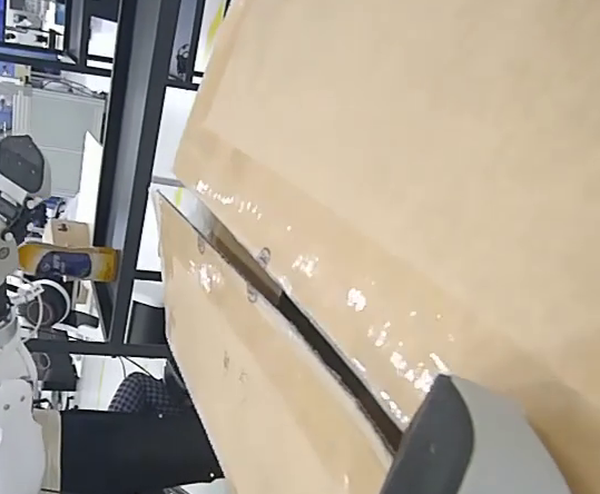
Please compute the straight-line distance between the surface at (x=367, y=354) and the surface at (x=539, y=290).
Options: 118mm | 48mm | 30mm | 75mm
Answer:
48mm
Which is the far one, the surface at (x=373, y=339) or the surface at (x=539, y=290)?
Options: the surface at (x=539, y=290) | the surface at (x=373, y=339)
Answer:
the surface at (x=373, y=339)
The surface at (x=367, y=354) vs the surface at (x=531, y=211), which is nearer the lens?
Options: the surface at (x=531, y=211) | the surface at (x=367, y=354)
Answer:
the surface at (x=531, y=211)
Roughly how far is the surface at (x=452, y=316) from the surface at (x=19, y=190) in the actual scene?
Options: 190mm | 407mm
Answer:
407mm
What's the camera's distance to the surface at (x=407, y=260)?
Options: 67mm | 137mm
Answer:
137mm
